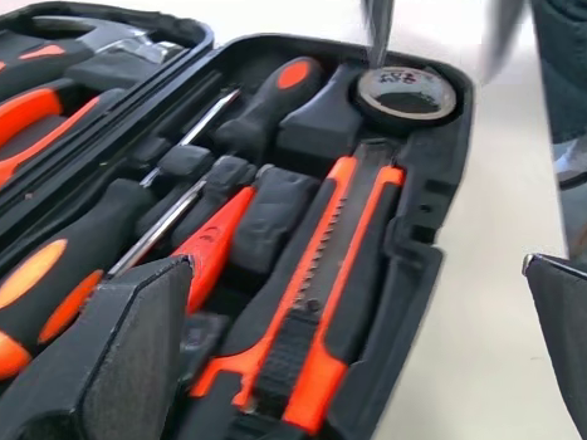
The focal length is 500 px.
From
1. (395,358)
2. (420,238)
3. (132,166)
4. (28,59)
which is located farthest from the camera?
(28,59)

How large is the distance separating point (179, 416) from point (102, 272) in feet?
0.208

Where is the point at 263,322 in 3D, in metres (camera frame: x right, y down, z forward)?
(-0.009, 0.032, 0.153)

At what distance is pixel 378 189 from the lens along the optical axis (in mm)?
201

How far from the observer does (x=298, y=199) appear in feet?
0.635

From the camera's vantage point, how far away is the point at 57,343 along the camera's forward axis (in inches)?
2.67

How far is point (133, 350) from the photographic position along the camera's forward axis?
73mm

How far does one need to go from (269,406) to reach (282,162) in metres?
0.126

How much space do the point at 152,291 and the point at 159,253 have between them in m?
0.105

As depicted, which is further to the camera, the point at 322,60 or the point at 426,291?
the point at 322,60

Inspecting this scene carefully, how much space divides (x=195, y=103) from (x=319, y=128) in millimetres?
68

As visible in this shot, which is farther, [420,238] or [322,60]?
[322,60]

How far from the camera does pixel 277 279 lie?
0.547 ft

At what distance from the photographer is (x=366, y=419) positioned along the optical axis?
0.407 feet

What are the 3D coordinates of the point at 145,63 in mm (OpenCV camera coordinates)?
(-80, -85, 278)

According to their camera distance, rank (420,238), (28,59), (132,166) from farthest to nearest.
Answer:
1. (28,59)
2. (132,166)
3. (420,238)

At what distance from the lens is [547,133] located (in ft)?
0.889

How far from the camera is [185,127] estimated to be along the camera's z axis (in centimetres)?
24.5

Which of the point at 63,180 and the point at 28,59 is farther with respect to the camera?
the point at 28,59

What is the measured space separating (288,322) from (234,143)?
9.8 cm

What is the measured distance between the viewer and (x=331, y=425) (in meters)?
0.125

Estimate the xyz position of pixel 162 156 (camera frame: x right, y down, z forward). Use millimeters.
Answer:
(-57, -28, 222)

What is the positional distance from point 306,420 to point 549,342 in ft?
0.217
